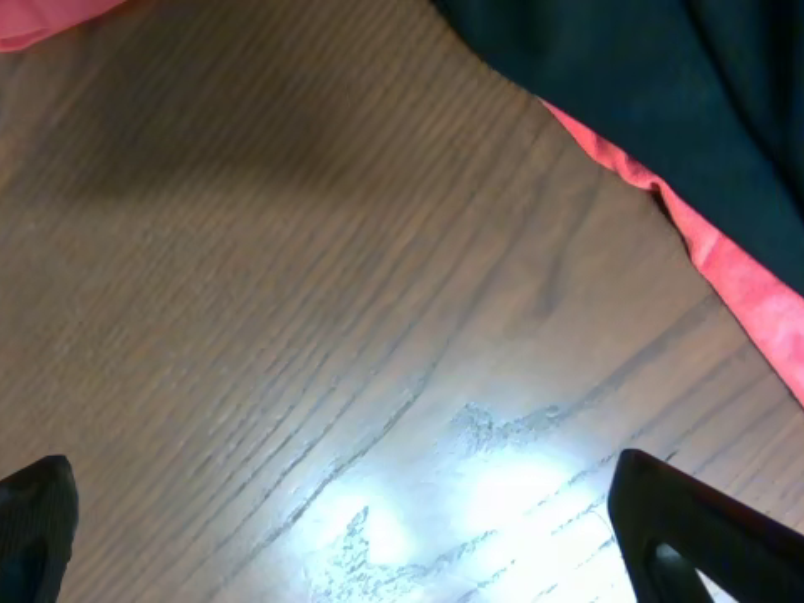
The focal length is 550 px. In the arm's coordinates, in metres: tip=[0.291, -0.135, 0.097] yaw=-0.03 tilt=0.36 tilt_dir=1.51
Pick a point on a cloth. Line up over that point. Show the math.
Cloth: pixel (724, 86)
Going straight down, the gripper lands at: (336, 373)
Offset right in the image ≈ 0.129 m
Offset up in the image ≈ 0.102 m
Image right, in the arm's axes = (cos(yaw), sin(yaw)) = (cos(-0.03), sin(-0.03)) = (1.000, -0.030)
Image up, in the arm's axes = (-sin(yaw), cos(yaw)) = (0.030, 1.000)
Move = offset right × image right + offset up × image up = 0.129 × (1.000, -0.030) + 0.102 × (0.030, 1.000) = (0.132, 0.098) m
Goal = tip + move = (0.291, -0.135) + (0.132, 0.098) = (0.423, -0.037) m
Distance to move = √(0.132² + 0.098²) = 0.164 m
Lined up before the move (within 0.02 m)? 0.164 ≥ 0.02, so no
